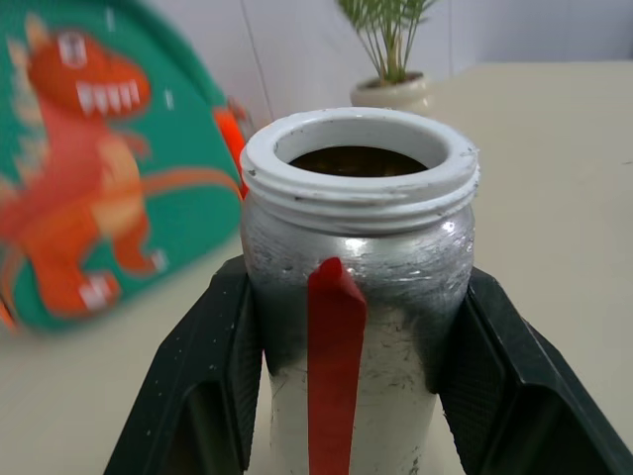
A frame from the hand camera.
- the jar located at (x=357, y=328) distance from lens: 6.3 cm
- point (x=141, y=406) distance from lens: 5.7 cm
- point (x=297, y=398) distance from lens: 7.6 cm
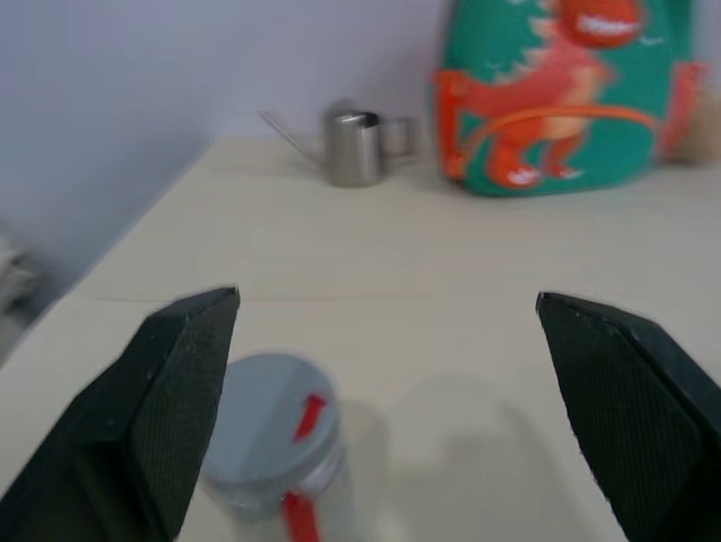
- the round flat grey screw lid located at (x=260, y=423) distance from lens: 13.4 cm
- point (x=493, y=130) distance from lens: 43.5 cm
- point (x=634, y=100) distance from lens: 42.3 cm
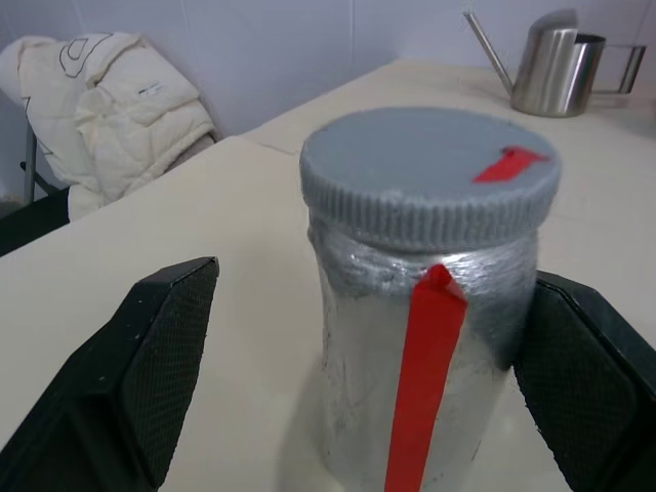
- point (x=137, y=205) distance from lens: 27.3 cm
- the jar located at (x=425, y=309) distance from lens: 6.9 cm
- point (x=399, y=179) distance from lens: 6.5 cm
